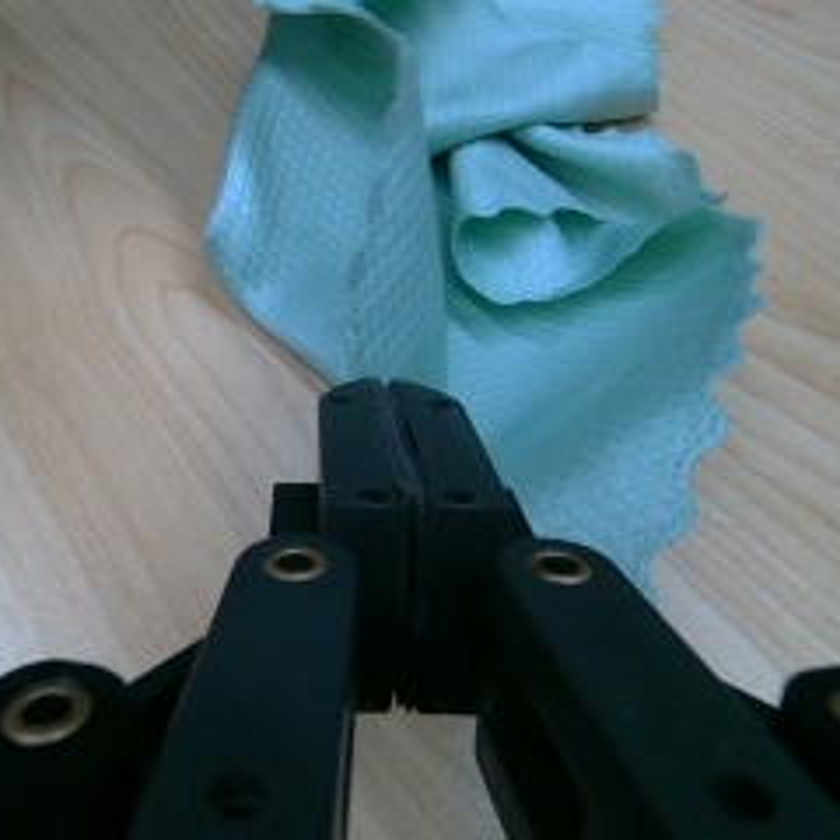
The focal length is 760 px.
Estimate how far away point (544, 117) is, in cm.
19.4
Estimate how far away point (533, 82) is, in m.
0.198
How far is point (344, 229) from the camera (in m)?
0.172
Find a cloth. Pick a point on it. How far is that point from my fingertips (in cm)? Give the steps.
Where the fingertips would meet: at (381, 464), depth ≈ 11.2 cm
Cloth: at (477, 246), depth ≈ 17.5 cm
Ahead = object depth − fingertip depth = 17.5 − 11.2 = 6.3 cm
Right of the fingertips ≈ 2.7 cm
Down from the fingertips ≈ -4.6 cm
Straight-line distance = √(ahead² + right² + down²) = √(6.3² + 2.7² + (-4.6)²) = 8.3 cm
